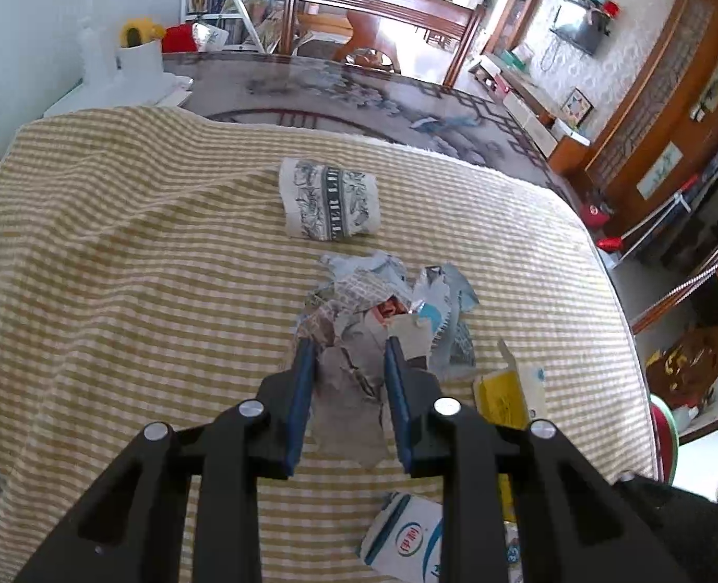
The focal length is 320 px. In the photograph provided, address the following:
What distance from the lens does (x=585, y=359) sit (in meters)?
0.28

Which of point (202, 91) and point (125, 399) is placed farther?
point (202, 91)

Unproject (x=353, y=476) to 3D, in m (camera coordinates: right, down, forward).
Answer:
(-0.003, 0.119, 0.181)

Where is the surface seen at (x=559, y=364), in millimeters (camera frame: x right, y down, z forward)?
(196, 75, 265)

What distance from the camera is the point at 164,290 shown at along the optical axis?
0.675 feet

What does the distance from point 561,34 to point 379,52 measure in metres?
3.23

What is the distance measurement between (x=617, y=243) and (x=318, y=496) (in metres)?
2.37

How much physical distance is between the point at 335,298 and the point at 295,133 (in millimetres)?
290

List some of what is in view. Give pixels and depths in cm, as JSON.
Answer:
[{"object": "wooden chair", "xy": [379, 1], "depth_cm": 44.2}, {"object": "dark patterned table", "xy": [352, 89], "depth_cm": 44.9}, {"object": "yellow checked cloth", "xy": [144, 251], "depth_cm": 21.5}, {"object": "printed paper roll", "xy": [329, 199], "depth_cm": 25.0}]

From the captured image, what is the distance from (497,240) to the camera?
0.33 metres

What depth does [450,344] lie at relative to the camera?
0.686 feet

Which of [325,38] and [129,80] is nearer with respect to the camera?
[129,80]

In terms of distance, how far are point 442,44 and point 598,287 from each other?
4.87 m

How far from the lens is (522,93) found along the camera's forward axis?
94.16 inches

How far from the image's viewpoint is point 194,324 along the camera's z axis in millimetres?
203

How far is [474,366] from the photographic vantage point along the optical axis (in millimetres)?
236

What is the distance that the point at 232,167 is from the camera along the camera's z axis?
0.29 m

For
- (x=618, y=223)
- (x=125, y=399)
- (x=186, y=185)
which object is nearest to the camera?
(x=125, y=399)
